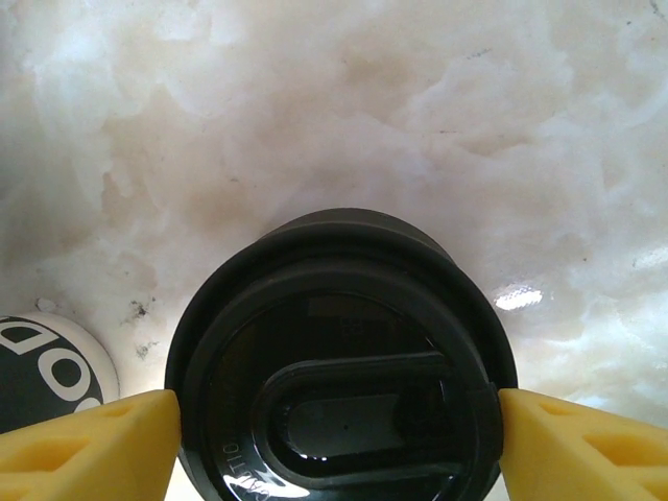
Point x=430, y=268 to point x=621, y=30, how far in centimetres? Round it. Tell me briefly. Point x=430, y=268 and point x=621, y=30 sit about 10 cm from each other.
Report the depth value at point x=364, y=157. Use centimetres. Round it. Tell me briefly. Measured from the camera, point x=364, y=157 is 14 cm away.
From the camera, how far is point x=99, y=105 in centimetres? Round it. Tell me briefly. Point x=99, y=105 appears at a camera distance of 14 cm.
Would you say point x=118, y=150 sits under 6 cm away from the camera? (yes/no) No.
